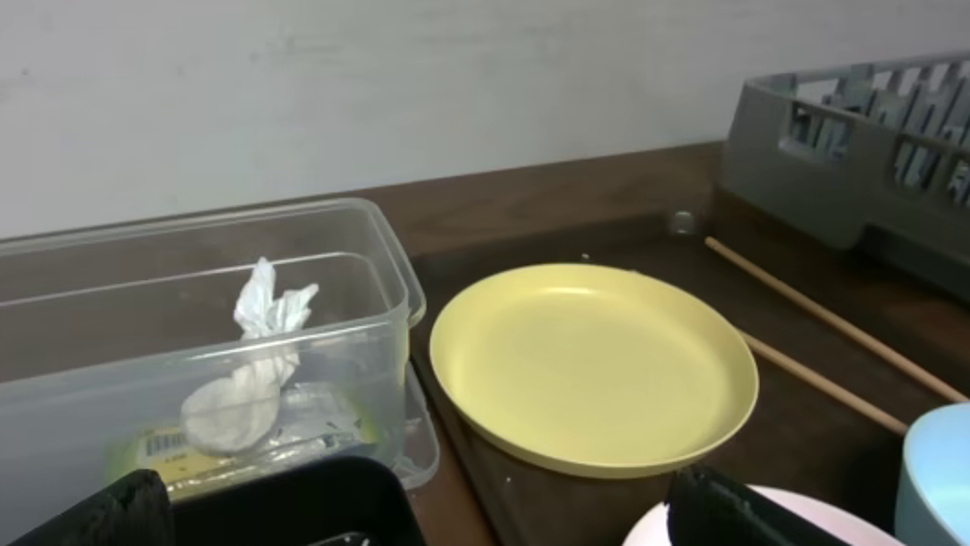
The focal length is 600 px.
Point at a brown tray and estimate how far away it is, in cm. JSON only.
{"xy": [808, 449], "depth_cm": 30.4}
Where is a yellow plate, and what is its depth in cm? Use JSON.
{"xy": [597, 371], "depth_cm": 35.8}
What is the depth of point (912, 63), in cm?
59.0
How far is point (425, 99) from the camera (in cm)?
58.3
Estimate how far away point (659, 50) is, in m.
0.620
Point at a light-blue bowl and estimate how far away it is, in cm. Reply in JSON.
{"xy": [934, 519], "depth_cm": 21.6}
